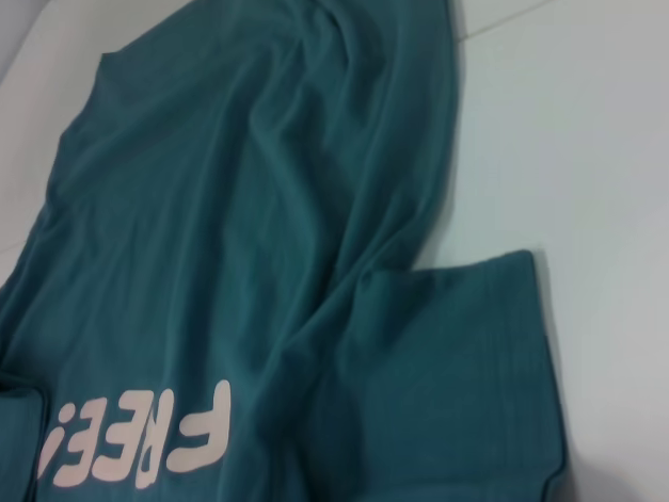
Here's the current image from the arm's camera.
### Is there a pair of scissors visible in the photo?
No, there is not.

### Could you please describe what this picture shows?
A teal shirt with pale printed lettering lies somewhat rumpled on a white surface.

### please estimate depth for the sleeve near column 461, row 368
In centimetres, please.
25.9 centimeters, roughly.

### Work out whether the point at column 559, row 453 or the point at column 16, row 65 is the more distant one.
Probably the point at column 16, row 65.

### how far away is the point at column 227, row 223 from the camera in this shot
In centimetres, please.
That's 42.9 centimeters.

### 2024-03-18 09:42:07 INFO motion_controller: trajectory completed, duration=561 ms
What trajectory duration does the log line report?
The log line reports a trajectory duration of 561 ms.

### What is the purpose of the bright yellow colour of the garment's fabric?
The fabric is teal, not yellow.

